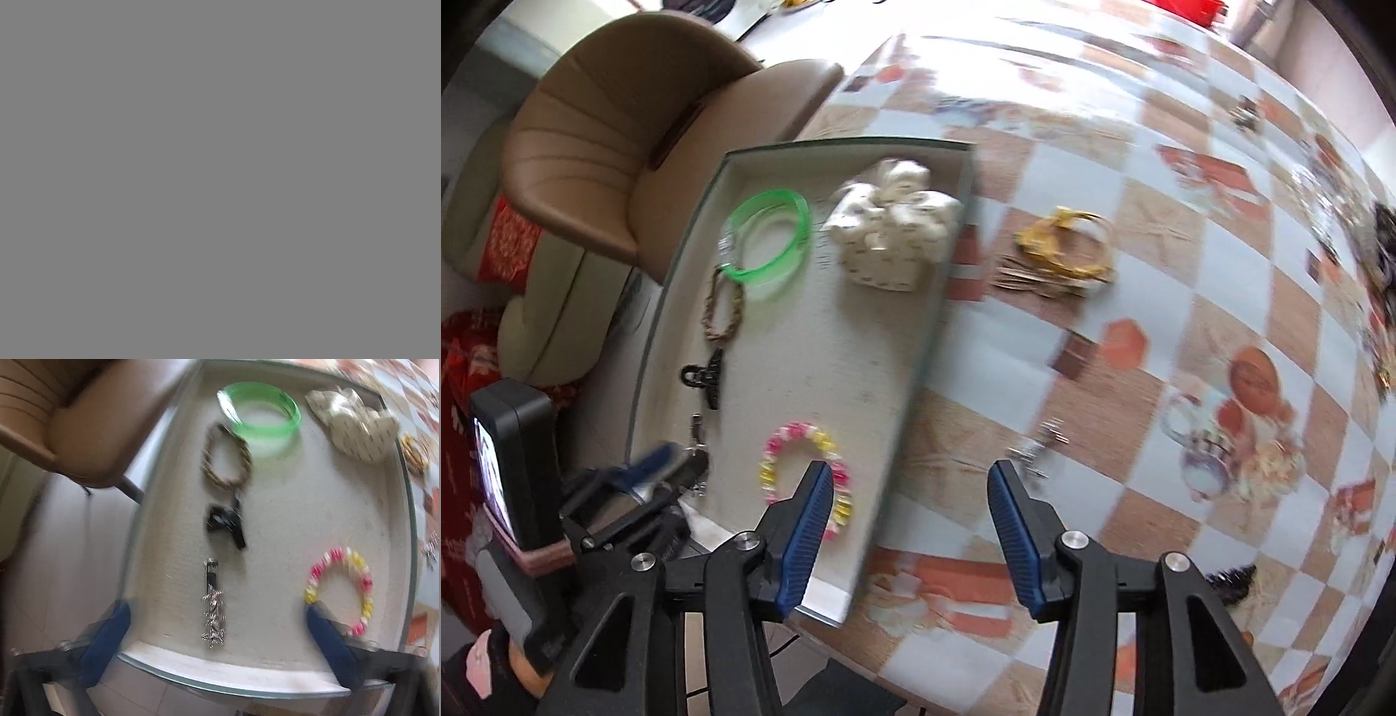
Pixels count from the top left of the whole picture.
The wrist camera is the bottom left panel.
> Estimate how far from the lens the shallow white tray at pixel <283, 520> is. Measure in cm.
About 15.4 cm.
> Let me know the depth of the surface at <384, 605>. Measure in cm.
Close to 13.3 cm.
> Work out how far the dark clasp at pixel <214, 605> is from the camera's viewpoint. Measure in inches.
5.8 in, roughly.
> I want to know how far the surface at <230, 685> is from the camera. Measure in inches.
4.2 in, roughly.
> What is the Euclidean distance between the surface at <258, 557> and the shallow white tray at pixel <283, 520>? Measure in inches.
Close to 1.4 in.
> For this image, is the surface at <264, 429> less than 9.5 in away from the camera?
Yes
